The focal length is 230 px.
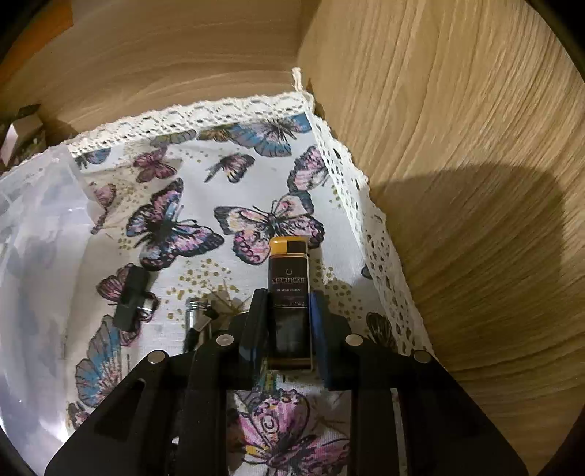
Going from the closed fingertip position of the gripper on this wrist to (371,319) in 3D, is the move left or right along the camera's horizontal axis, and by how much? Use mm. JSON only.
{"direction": "right", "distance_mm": 49}

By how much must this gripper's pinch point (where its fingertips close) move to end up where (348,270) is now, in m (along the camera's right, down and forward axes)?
(0.039, -0.018, 0.013)

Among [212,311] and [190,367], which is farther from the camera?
[212,311]

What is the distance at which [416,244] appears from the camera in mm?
97

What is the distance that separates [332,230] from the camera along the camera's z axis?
0.521ft

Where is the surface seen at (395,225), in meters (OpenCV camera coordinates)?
(0.059, -0.009, 0.112)

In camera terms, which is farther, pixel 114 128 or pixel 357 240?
pixel 114 128

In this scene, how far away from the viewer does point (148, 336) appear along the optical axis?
4.33 inches

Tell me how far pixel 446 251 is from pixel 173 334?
0.483 ft

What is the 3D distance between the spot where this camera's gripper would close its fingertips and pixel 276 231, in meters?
0.052

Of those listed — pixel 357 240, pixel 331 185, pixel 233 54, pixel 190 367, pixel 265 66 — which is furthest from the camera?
pixel 265 66

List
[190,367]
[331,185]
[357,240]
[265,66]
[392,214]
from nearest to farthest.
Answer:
1. [190,367]
2. [392,214]
3. [357,240]
4. [331,185]
5. [265,66]

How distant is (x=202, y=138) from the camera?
203 mm

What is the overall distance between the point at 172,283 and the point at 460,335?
159 millimetres

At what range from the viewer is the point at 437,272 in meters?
0.084

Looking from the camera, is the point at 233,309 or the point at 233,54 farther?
the point at 233,54

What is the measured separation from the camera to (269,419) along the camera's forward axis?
3.62 inches

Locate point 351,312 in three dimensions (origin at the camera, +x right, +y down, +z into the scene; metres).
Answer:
(0.039, 0.041, 0.127)

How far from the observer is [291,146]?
0.660 feet

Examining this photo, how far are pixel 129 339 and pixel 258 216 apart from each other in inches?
4.87

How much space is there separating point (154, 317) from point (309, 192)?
0.145 metres

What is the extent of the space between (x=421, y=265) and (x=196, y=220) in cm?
14.7

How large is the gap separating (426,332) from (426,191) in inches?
2.65

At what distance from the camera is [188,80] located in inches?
9.00

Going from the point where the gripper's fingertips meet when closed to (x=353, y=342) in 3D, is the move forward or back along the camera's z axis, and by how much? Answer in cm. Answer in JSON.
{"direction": "back", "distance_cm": 5.1}

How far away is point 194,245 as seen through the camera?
0.145 meters

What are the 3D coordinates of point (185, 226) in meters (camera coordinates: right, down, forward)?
(-0.073, -0.012, 0.152)
